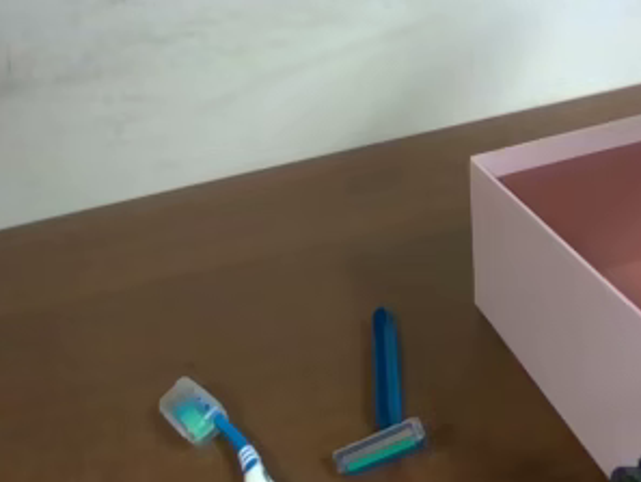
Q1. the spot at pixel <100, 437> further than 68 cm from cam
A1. No

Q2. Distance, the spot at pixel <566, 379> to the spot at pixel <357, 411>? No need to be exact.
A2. 10 cm

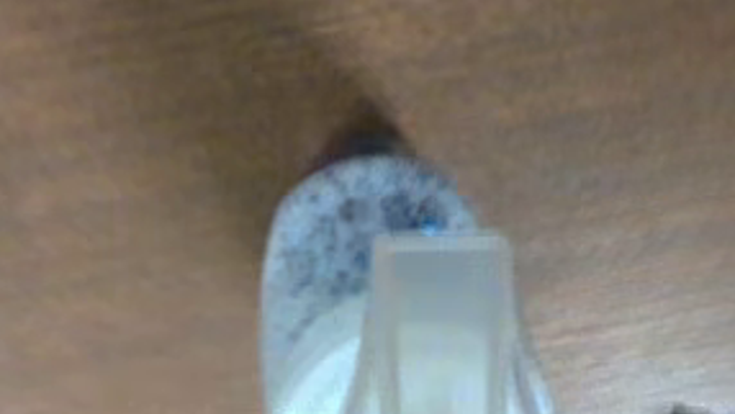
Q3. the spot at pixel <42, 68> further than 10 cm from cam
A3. Yes

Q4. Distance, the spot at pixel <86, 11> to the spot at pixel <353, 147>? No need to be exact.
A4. 8 cm

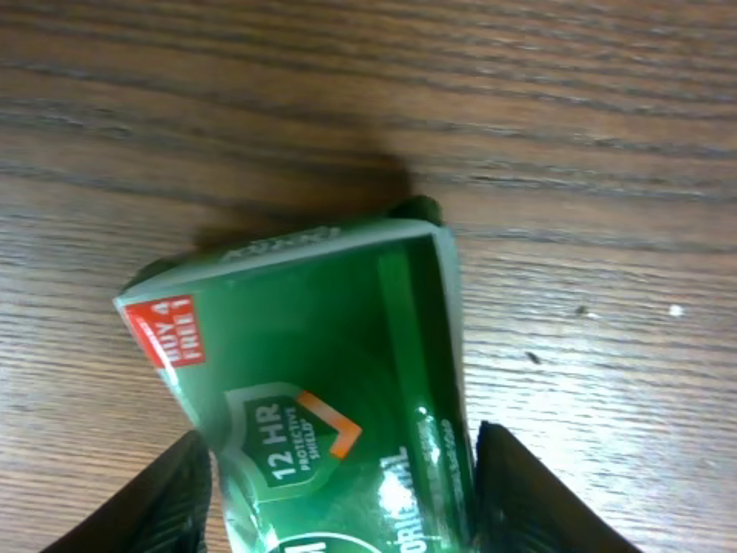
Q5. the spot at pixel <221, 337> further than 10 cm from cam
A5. No

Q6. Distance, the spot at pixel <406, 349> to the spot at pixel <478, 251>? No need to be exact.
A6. 3 cm

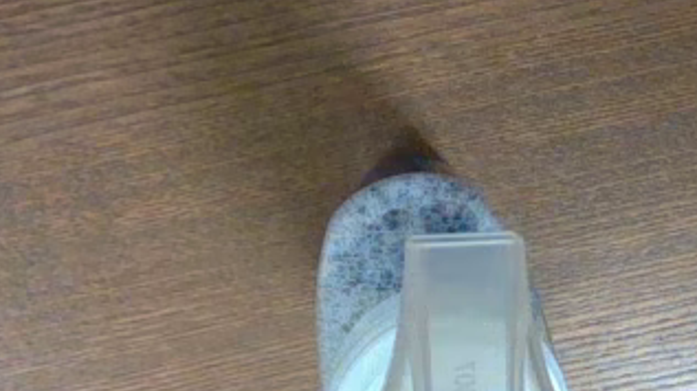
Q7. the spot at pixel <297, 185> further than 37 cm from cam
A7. No

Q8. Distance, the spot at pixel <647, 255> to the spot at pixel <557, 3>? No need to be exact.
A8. 9 cm

